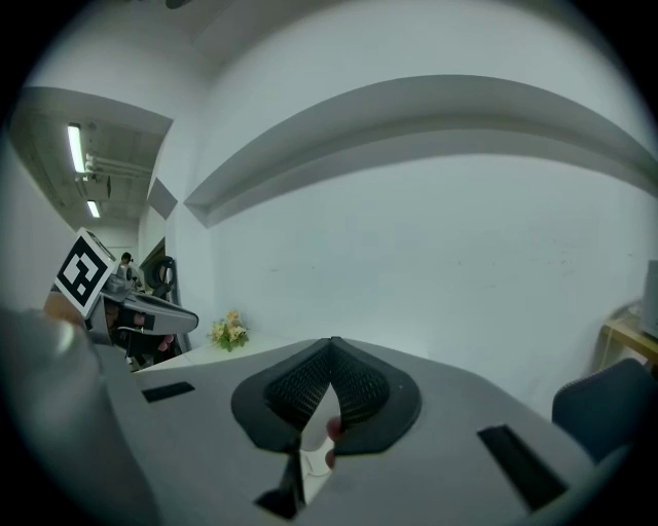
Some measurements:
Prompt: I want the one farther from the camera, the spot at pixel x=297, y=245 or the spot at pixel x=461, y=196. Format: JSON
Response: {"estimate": "spot at pixel x=297, y=245"}

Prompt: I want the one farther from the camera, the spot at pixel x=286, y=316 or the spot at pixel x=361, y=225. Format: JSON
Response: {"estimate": "spot at pixel x=286, y=316"}

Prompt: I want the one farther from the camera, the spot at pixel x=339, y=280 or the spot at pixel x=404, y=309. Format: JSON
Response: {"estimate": "spot at pixel x=339, y=280"}

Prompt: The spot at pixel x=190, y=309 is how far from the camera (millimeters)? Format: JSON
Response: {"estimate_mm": 662}

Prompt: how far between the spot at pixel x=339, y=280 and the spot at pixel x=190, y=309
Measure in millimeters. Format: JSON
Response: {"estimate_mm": 842}

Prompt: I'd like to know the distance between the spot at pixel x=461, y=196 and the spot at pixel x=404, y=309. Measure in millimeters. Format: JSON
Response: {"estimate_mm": 343}

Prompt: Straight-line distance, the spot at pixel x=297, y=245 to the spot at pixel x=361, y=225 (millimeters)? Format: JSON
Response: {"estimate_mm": 227}

